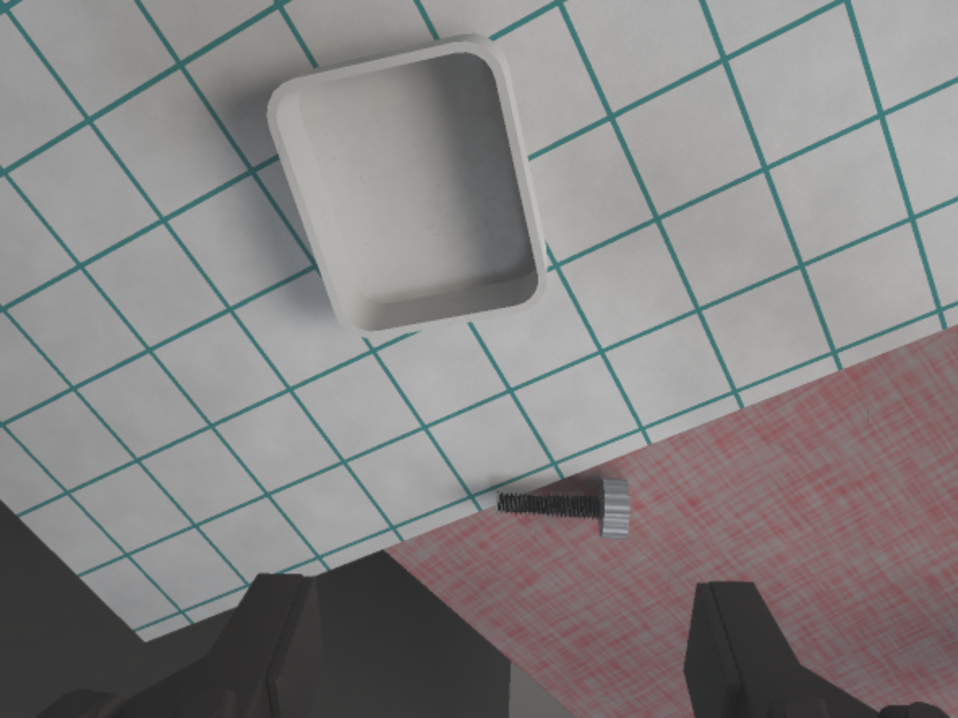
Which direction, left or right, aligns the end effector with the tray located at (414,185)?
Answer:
left
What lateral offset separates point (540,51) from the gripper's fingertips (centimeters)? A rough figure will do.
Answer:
right: 1 cm
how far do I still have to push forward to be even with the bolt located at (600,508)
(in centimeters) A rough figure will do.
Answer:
20 cm
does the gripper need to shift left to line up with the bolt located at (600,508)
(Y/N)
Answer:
N
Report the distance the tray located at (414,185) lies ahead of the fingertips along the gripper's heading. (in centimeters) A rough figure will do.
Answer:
21 cm
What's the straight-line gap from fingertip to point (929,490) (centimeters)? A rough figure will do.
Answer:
33 cm
